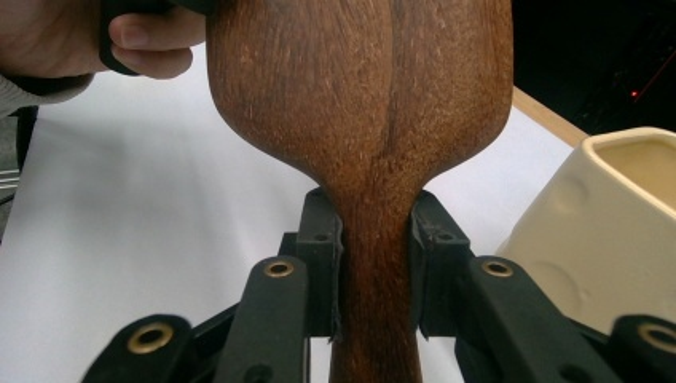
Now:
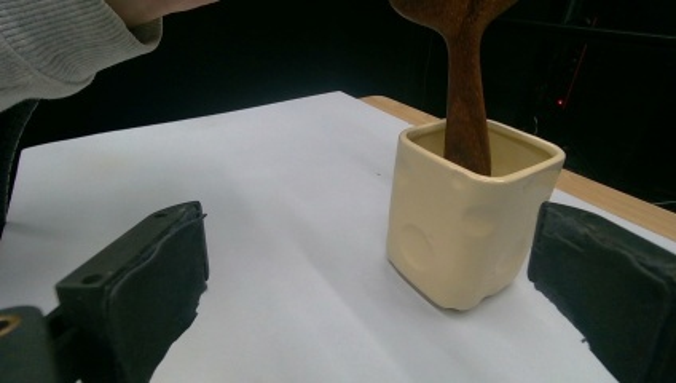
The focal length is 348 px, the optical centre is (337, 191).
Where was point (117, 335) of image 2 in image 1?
on the gripper
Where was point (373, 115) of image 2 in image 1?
hidden
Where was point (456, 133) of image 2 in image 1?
moved
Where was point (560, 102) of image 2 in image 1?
[633, 94]
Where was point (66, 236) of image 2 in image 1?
[101, 166]
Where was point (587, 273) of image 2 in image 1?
on the gripper
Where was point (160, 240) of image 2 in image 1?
on the gripper
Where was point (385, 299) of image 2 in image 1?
hidden
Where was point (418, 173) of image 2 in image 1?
[603, 209]
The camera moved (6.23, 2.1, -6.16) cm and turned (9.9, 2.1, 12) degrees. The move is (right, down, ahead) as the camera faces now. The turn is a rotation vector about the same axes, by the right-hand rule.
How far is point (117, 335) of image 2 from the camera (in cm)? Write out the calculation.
Same point in image 1: it moves with the camera, so can't triangulate
Depth by eye ≈ 5.7 cm
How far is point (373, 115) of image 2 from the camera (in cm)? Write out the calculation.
Same point in image 1: hidden, so can't triangulate
Depth by eye ≈ 57.5 cm
